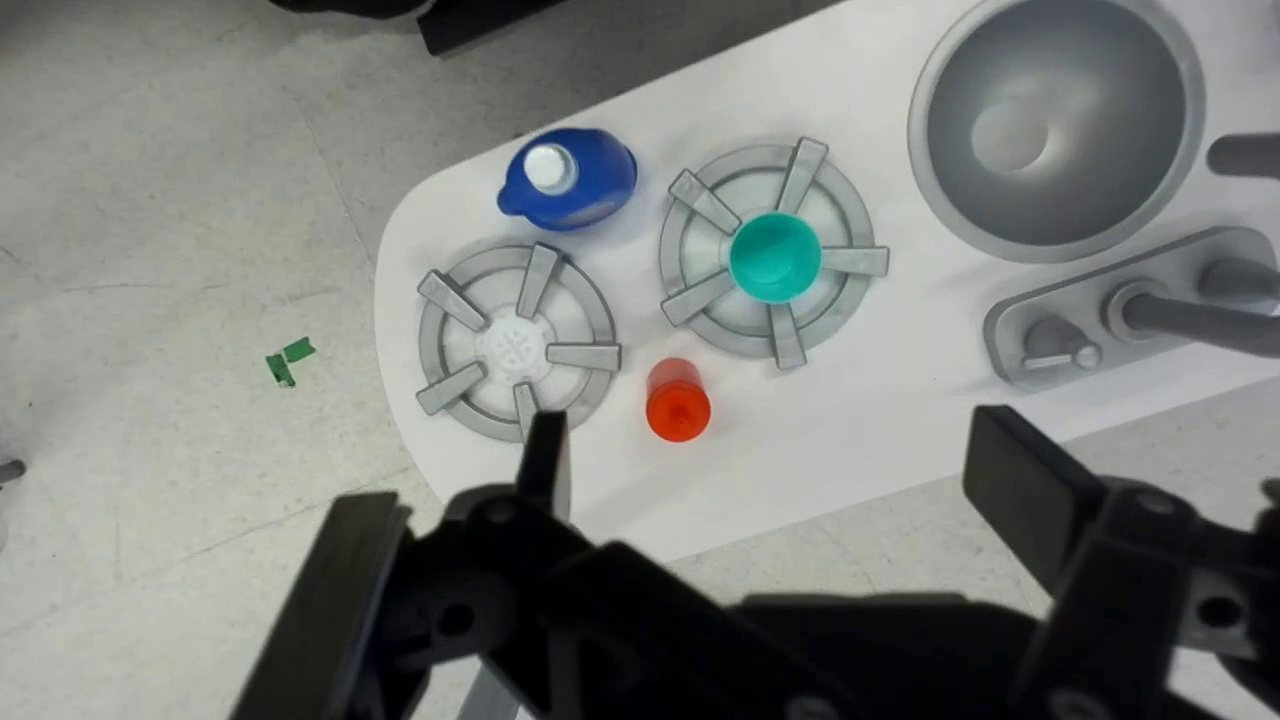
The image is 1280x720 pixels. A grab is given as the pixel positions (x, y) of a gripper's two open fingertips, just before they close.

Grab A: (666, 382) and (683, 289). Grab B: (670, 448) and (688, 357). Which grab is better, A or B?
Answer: B

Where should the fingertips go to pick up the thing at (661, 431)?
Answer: [[631, 393], [727, 412]]

